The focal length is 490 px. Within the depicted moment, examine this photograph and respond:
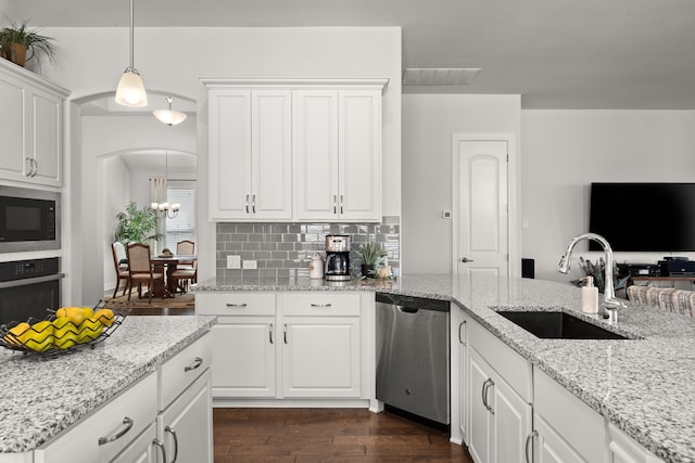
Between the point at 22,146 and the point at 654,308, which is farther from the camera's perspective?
the point at 22,146

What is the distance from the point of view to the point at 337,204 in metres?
3.76

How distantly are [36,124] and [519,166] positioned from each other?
15.8ft

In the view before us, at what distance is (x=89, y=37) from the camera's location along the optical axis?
12.9 feet

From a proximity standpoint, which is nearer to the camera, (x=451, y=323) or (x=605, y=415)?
(x=605, y=415)

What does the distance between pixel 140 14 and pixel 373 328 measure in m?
2.93

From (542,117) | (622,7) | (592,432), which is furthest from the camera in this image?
(542,117)

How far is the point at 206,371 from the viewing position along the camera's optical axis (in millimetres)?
2086

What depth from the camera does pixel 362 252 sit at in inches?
155

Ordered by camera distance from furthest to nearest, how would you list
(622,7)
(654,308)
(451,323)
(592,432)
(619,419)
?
(622,7)
(451,323)
(654,308)
(592,432)
(619,419)

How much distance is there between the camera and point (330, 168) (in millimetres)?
3770

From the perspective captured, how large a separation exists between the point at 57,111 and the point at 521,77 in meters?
4.34

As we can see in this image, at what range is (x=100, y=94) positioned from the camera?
3988 mm

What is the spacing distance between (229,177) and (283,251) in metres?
0.75

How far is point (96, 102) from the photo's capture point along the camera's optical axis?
20.7 ft

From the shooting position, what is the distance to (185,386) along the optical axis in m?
1.80

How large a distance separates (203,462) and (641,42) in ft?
15.2

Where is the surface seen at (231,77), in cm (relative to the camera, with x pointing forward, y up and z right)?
(391, 124, -93)

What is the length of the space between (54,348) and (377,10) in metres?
3.16

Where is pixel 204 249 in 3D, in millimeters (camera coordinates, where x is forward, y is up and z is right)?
(4031, -153, -1184)

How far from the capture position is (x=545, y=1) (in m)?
3.49

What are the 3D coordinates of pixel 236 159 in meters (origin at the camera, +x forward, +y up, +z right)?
(3.75, 0.55, -0.86)
